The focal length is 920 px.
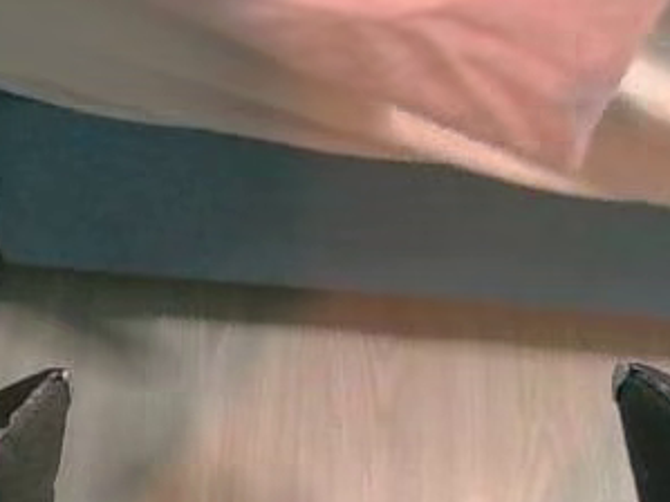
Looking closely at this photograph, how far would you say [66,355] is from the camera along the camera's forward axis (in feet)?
2.319

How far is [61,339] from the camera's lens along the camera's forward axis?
72.2 centimetres

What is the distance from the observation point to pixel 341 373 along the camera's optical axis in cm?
75.2

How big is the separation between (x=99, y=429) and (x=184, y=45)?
0.444 m

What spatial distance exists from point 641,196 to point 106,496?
44.5cm

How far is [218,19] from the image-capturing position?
1.042 ft

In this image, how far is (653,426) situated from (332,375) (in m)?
0.652

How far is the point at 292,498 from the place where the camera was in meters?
0.702

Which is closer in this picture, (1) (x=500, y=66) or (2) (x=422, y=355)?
(1) (x=500, y=66)

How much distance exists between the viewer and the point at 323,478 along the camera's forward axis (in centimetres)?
71.4

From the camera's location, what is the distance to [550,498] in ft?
2.446

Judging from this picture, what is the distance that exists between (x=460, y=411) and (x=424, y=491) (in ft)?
0.250

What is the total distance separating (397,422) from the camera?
0.747m

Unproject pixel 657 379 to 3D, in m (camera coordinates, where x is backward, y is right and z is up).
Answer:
(-0.108, 0.037, -0.015)

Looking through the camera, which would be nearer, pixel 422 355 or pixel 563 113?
pixel 563 113

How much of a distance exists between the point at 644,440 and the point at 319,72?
0.791 feet

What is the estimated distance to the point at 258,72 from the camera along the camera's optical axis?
1.115 ft

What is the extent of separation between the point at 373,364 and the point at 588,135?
435 mm

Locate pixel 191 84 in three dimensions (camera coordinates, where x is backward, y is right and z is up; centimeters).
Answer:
(-35.8, -5.7, 6.7)

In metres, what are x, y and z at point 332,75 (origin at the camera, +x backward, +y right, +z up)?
(-0.327, -0.001, 0.063)
